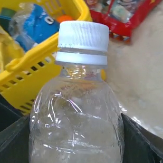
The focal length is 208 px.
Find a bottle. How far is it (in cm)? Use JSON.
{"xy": [77, 138], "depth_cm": 11.2}
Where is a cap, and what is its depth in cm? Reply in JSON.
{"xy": [82, 37], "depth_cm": 11.7}
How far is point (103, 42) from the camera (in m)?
0.121
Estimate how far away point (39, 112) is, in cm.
12.0
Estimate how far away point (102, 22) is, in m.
0.580
